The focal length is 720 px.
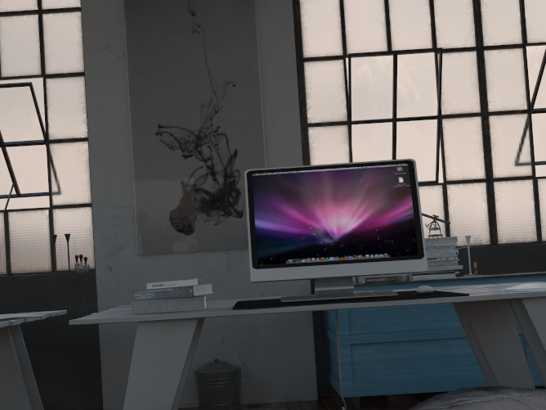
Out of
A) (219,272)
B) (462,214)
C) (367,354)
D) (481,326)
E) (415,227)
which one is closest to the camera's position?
(415,227)

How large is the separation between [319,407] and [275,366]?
0.40 m

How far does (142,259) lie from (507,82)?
274cm

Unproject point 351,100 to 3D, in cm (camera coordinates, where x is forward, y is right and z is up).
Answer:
(498, 53, 70)

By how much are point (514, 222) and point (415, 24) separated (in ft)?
4.92

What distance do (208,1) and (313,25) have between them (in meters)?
0.78

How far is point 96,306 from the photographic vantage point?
4.67m

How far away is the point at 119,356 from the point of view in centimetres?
448

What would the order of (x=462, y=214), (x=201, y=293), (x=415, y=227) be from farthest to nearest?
(x=462, y=214) > (x=415, y=227) > (x=201, y=293)

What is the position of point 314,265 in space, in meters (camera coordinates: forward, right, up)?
(2.95, 0.17, -0.25)

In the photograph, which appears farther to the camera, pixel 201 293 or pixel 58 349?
pixel 58 349

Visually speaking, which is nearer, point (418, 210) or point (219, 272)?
point (418, 210)

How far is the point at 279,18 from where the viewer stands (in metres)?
4.74

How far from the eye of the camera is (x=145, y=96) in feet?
15.2

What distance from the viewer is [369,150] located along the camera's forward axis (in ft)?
16.7

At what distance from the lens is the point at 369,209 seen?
9.89ft

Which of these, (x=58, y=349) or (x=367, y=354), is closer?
(x=367, y=354)

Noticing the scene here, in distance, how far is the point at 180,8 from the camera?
15.4ft

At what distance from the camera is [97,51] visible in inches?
184

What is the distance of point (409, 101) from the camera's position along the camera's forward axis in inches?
197

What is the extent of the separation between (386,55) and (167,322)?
2967 mm

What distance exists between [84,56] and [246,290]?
1826 mm

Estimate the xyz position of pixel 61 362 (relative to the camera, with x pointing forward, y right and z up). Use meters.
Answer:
(4.62, -1.38, -1.03)
